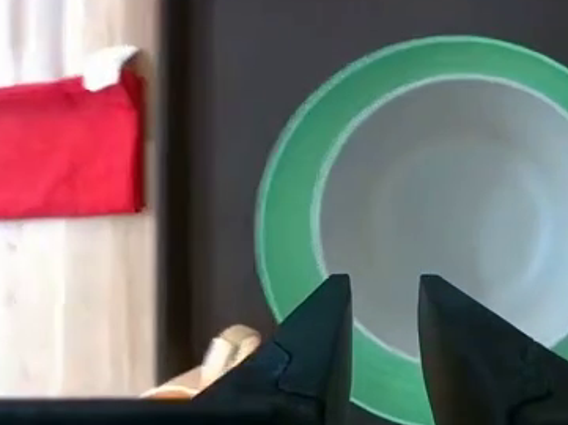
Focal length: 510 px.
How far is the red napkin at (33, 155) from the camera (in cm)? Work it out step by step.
Actual size ≈ 11.4 cm
Endpoints: (31, 84), (36, 216)
Apparent size = √((36 - 31)² + (216 - 84)²) = 132 px
Distance = focal length · actual size / apparent size = 510 · 11.4 / 132 = 44.0 cm
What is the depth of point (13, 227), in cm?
44.4
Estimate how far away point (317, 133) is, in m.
0.359
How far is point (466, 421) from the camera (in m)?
0.082
